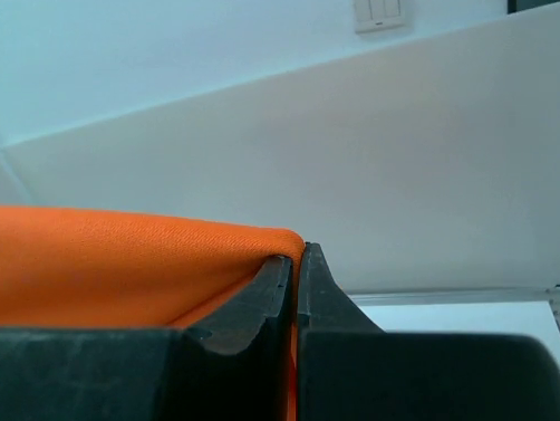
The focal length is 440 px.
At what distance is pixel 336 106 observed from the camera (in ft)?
2.412

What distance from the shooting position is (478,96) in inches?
26.11

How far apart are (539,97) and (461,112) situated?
0.386 ft

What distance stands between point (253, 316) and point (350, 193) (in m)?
0.760

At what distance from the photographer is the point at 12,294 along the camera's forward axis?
0.549 feet

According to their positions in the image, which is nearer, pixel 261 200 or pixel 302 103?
pixel 302 103

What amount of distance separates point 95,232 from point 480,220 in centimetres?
77.0

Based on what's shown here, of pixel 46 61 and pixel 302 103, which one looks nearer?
pixel 302 103

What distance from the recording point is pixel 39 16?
83.7 cm

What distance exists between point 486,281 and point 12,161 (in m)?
1.058

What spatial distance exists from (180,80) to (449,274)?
2.160 feet

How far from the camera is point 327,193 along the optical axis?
2.766ft

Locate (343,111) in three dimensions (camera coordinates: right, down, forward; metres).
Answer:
(0.108, -0.169, 0.736)

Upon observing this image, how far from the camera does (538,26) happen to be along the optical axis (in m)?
0.587

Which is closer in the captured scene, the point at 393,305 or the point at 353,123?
the point at 353,123

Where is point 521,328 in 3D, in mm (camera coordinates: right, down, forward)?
(450, 221, 785)

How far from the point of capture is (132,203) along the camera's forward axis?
3.259ft

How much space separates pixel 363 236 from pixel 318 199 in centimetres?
12.2

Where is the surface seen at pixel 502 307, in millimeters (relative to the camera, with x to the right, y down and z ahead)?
(439, 192, 834)

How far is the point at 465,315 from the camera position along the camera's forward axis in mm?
846

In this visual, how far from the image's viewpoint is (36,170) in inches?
39.68
